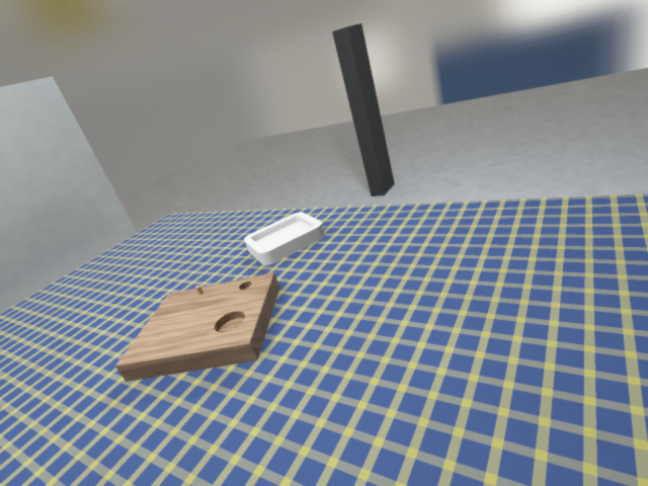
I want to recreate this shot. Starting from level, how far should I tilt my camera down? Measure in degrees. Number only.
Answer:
25
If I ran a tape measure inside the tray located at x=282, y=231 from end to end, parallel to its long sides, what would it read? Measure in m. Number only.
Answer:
0.063
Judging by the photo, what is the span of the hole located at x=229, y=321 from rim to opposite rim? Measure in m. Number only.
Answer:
0.025
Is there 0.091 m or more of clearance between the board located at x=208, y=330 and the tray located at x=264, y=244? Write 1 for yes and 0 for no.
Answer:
0
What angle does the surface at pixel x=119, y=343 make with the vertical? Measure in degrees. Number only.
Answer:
90
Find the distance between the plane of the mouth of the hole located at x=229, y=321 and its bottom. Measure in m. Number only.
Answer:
0.007
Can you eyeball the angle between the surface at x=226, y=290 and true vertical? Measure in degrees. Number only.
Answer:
90
